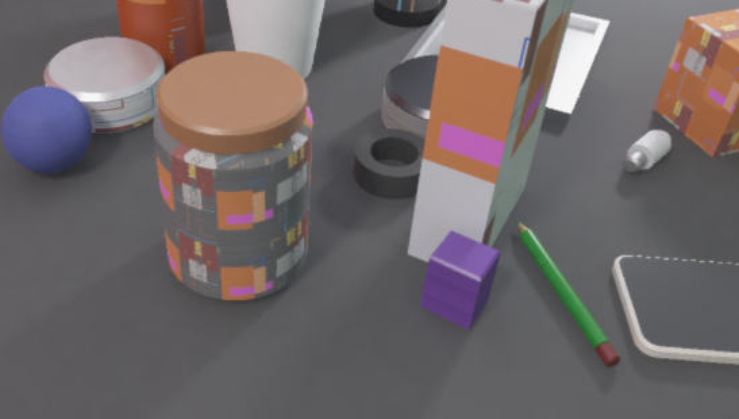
How far is the cup at (276, 3) from where the picture was taken, in cm? about 54.5 cm
Camera-to-jar at (234, 172) range, in cm? about 37.0 cm
What depth would a depth sensor at the camera report for the spot at pixel (726, 116), in cm? about 55.4 cm
Which is farther out, the spot at pixel (589, 42) or the can at (110, 81)? the spot at pixel (589, 42)
how much deeper in the frame is the spot at pixel (669, 110) than the spot at pixel (457, 306)
(Unit: cm) about 17.1 cm
Work out which of the spot at pixel (684, 8) and the spot at pixel (722, 104) is closer to the camera. the spot at pixel (722, 104)
The spot at pixel (457, 184) is how far from the camera, in cm? about 42.7 cm
Can you measure the cup at (276, 3) to the spot at pixel (684, 8), in cm? about 41.0 cm
